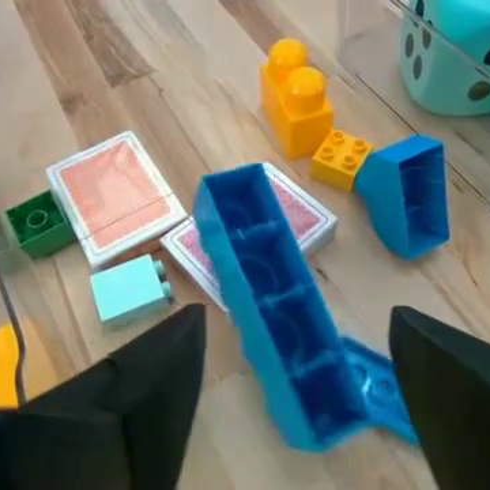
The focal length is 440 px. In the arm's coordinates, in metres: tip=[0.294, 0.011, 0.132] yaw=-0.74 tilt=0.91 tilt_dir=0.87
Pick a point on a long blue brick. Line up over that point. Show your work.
Long blue brick: at (278, 308)
Spot straight below the gripper: (291, 426)
Offset right in the image ≈ -0.006 m
Offset up in the image ≈ 0.039 m
Image right, in the arm's axes = (cos(yaw), sin(yaw)) = (cos(-0.74), sin(-0.74)) = (0.738, -0.674)
Image up, in the arm's axes = (-sin(yaw), cos(yaw)) = (0.674, 0.738)
Move = offset right * image right + offset up * image up = -0.006 * (0.738, -0.674) + 0.039 * (0.674, 0.738) = (0.022, 0.033) m
New position = tip + move = (0.294, 0.011) + (0.022, 0.033) = (0.316, 0.044) m
Distance to move = sqrt(0.022^2 + 0.033^2) = 0.040 m
Lined up before the move (within 0.02 m)? 0.040 >= 0.02, so no
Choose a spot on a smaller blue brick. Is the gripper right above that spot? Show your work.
Smaller blue brick: at (409, 189)
Spot straight below the gripper: (291, 426)
Offset right in the image ≈ 0.076 m
Offset up in the image ≈ 0.129 m
Image right, in the arm's axes = (cos(yaw), sin(yaw)) = (cos(-0.74), sin(-0.74)) = (0.738, -0.674)
Image up, in the arm's axes = (-sin(yaw), cos(yaw)) = (0.674, 0.738)
Move = offset right * image right + offset up * image up = 0.076 * (0.738, -0.674) + 0.129 * (0.674, 0.738) = (0.143, 0.044) m
New position = tip + move = (0.294, 0.011) + (0.143, 0.044) = (0.437, 0.055) m
Distance to move = sqrt(0.143^2 + 0.044^2) = 0.150 m
Lined up (within 0.02 m)? 0.150 >= 0.02, so no
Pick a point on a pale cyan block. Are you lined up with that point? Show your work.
Pale cyan block: at (129, 289)
Spot straight below the gripper: (291, 426)
Offset right in the image ≈ -0.092 m
Offset up in the image ≈ 0.074 m
Image right, in the arm's axes = (cos(yaw), sin(yaw)) = (cos(-0.74), sin(-0.74)) = (0.738, -0.674)
Image up, in the arm's axes = (-sin(yaw), cos(yaw)) = (0.674, 0.738)
Move = offset right * image right + offset up * image up = -0.092 * (0.738, -0.674) + 0.074 * (0.674, 0.738) = (-0.018, 0.117) m
New position = tip + move = (0.294, 0.011) + (-0.018, 0.117) = (0.276, 0.128) m
Distance to move = sqrt((-0.018)^2 + 0.117^2) = 0.118 m
Lined up (within 0.02 m)? 0.118 >= 0.02, so no
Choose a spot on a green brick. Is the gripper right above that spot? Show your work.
Green brick: at (33, 221)
Spot straight below the gripper: (291, 426)
Offset right in the image ≈ -0.164 m
Offset up in the image ≈ 0.124 m
Image right, in the arm's axes = (cos(yaw), sin(yaw)) = (cos(-0.74), sin(-0.74)) = (0.738, -0.674)
Image up, in the arm's axes = (-sin(yaw), cos(yaw)) = (0.674, 0.738)
Move = offset right * image right + offset up * image up = -0.164 * (0.738, -0.674) + 0.124 * (0.674, 0.738) = (-0.037, 0.202) m
New position = tip + move = (0.294, 0.011) + (-0.037, 0.202) = (0.257, 0.213) m
Distance to move = sqrt((-0.037)^2 + 0.202^2) = 0.205 m
Lined up (within 0.02 m)? 0.205 >= 0.02, so no
